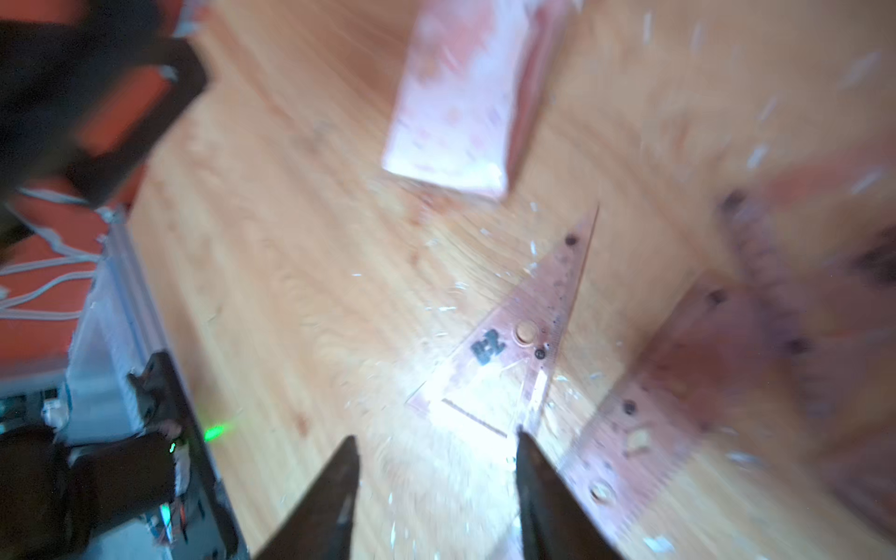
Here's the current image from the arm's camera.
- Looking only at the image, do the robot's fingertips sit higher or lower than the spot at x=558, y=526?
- In the image, the robot's fingertips appear higher than the spot at x=558, y=526.
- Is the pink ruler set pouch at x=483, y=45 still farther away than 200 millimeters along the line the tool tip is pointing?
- no
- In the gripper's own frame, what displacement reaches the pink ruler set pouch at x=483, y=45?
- It's 21 millimeters to the right, 112 millimeters up and 120 millimeters forward in the gripper's frame.
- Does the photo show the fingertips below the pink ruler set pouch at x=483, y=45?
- Yes.
